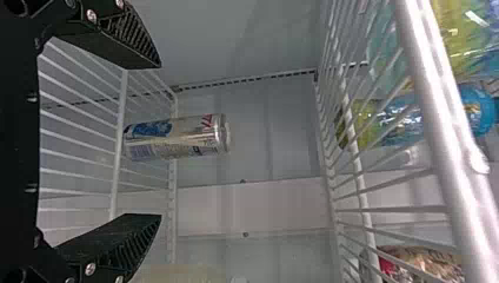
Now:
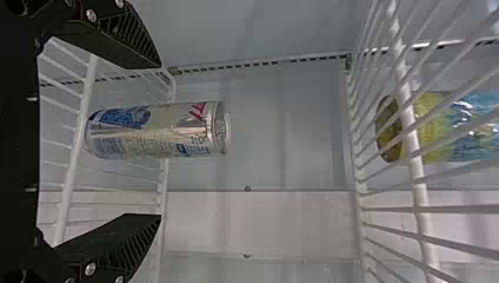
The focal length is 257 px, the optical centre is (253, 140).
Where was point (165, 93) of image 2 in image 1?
[169, 107]
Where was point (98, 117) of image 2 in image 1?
[131, 129]
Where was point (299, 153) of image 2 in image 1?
[282, 150]
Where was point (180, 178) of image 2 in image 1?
[186, 177]
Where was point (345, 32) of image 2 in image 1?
[311, 55]
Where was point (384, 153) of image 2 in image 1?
[340, 143]
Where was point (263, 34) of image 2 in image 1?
[248, 59]
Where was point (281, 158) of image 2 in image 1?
[268, 155]
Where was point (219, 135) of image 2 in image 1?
[223, 138]
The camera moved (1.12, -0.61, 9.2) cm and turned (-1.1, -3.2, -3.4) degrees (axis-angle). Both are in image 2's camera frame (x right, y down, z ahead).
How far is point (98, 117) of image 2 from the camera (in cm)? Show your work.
Match in image 1: (131, 129)
Lens distortion: small
Corrected for the turn = (131, 129) rotated by (1.1, 3.2, 3.4) degrees = (149, 118)
Disparity in x = 149 − 98 = 51 px
Pixels from centre = 149 − 253 = -104 px
Depth = (focal length × move right − pixels from centre × move ahead) ÷ disparity = (257 × 1.12 − (-104) × 9.2) ÷ 51 = (287.84 − (-956.8)) ÷ 51 = 1244.64 ÷ 51 = 24.4 cm
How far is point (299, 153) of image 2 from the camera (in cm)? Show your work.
Match in image 1: (282, 150)
Lens distortion: small
Corrected for the turn = (282, 150) rotated by (1.1, 3.2, 3.4) degrees = (296, 147)
Disparity in y = 147 − 153 = -6 px, too small to triangulate
Depth by eye ≈ 38.4 cm
